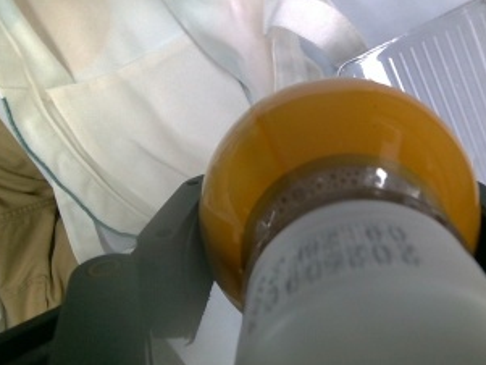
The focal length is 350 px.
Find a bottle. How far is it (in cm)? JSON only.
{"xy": [341, 204], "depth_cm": 6.2}
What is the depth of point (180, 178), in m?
0.30
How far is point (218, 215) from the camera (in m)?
0.08
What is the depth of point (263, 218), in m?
0.07
